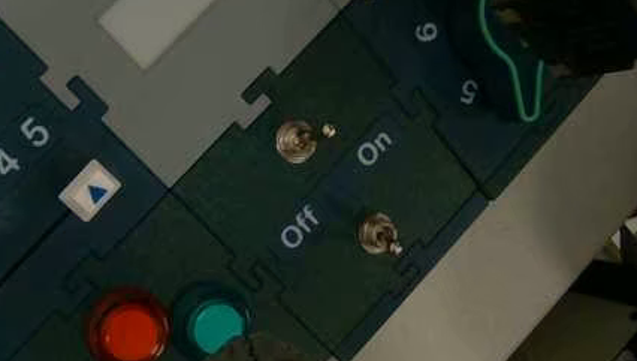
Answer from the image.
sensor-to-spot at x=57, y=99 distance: 23 cm
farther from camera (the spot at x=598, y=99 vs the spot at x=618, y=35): the spot at x=598, y=99
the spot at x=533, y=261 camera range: 43 cm
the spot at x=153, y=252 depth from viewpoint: 24 cm
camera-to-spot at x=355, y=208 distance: 28 cm
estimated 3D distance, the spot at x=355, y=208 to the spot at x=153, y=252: 9 cm
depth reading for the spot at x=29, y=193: 22 cm
